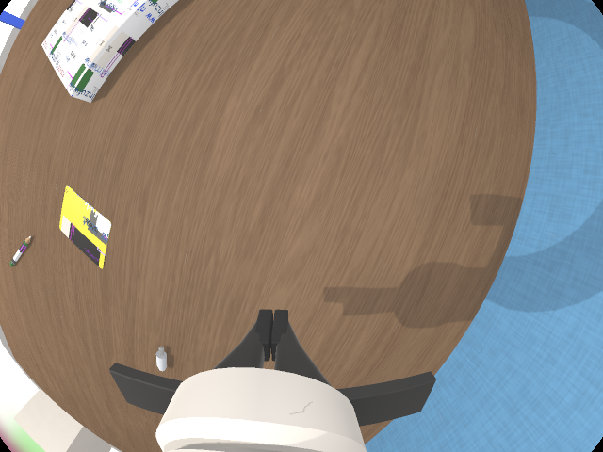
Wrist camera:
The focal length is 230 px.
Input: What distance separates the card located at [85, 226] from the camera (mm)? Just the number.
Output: 155
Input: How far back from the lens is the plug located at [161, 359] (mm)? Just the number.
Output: 173
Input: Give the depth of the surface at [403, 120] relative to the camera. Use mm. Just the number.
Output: 152
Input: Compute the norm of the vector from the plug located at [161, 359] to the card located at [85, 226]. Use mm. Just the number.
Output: 153
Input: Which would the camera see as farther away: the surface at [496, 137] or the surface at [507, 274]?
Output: surface at [507, 274]
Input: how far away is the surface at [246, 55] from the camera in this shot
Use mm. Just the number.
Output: 138
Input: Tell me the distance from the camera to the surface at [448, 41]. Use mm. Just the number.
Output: 137
